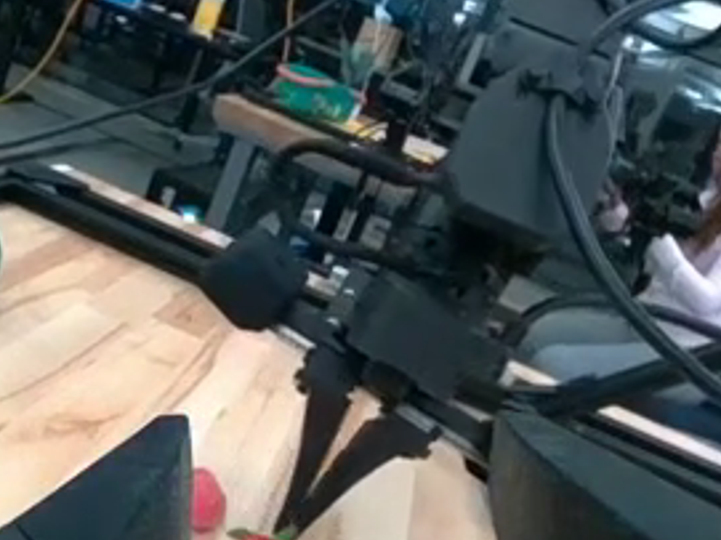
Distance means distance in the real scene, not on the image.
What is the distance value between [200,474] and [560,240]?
21.0 cm

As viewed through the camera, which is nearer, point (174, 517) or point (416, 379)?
point (174, 517)

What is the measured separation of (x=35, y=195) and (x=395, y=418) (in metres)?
0.49

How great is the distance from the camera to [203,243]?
0.80 meters

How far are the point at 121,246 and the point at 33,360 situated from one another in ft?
0.86

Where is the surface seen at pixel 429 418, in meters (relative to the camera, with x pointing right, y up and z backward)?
(0.030, -0.068, -0.395)

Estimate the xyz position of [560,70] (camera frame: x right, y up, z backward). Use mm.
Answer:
(77, 78, -354)

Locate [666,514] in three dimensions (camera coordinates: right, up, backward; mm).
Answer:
(26, -21, -78)

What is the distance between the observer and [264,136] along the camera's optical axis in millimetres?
1968

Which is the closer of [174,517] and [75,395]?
[174,517]

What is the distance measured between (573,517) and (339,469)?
1.054ft

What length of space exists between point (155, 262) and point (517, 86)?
1.545 feet

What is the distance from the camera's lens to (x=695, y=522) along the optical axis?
0.250ft

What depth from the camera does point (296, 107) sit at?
215.9 centimetres

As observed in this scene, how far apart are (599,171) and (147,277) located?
0.46 m

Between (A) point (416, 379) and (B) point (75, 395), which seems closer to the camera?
(A) point (416, 379)

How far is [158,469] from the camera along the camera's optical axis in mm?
85

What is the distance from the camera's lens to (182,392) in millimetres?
546

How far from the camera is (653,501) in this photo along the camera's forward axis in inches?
3.17

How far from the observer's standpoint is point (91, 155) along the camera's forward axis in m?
3.51

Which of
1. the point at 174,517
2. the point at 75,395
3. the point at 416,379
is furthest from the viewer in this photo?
the point at 75,395

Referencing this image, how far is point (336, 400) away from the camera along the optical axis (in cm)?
38.8

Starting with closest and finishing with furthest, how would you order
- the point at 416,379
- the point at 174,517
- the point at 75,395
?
the point at 174,517
the point at 416,379
the point at 75,395
